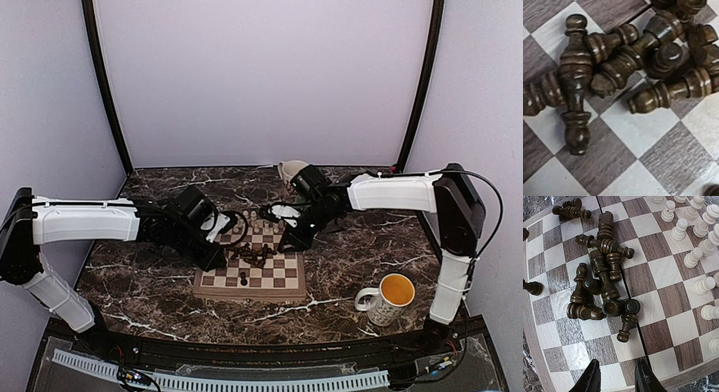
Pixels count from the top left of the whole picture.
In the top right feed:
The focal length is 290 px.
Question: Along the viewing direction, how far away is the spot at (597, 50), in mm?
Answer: 139 mm

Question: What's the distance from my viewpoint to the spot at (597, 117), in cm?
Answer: 14.9 cm

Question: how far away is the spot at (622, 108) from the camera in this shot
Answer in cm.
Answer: 15.1 cm

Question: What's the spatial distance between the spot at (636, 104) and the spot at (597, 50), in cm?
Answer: 3.2 cm

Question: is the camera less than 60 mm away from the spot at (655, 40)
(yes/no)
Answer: no

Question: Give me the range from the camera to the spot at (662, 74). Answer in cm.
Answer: 14.9 cm

